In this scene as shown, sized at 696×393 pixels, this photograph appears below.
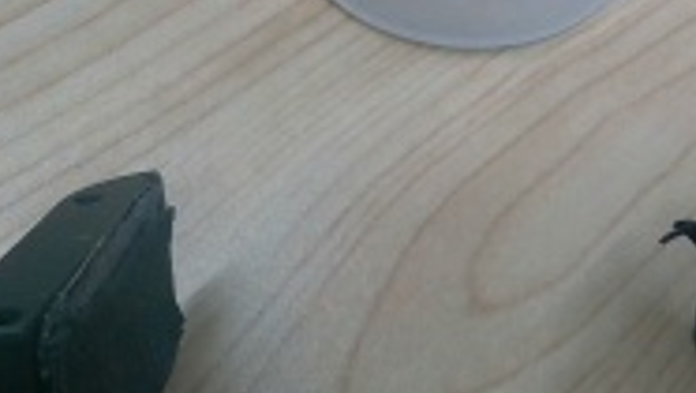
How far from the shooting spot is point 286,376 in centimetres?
10.3

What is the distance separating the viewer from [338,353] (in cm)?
10.4

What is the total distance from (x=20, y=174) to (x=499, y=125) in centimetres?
7.0

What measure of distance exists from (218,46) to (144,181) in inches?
1.62

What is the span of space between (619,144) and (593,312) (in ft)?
0.089

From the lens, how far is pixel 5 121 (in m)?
0.122

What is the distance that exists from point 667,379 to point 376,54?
0.209 ft

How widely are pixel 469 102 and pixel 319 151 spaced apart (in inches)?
0.94

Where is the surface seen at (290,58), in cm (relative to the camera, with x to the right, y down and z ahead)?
(-0.9, -2.1, 12.6)

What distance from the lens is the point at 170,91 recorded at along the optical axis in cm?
12.4

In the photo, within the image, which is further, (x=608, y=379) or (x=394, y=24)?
(x=394, y=24)

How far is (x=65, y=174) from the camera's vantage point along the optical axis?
0.117 m

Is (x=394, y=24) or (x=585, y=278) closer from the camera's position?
(x=585, y=278)

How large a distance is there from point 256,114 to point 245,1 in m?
0.022

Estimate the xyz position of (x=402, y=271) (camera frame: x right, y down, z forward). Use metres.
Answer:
(0.007, 0.010, 0.109)

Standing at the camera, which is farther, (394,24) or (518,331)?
(394,24)

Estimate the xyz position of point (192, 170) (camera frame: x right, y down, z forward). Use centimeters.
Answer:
(-2.2, -0.4, 11.7)

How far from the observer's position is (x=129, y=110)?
4.82 inches

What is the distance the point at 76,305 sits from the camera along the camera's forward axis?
0.233 feet

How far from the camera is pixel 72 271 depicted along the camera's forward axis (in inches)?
2.92

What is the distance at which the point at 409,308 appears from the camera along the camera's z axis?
0.350 feet
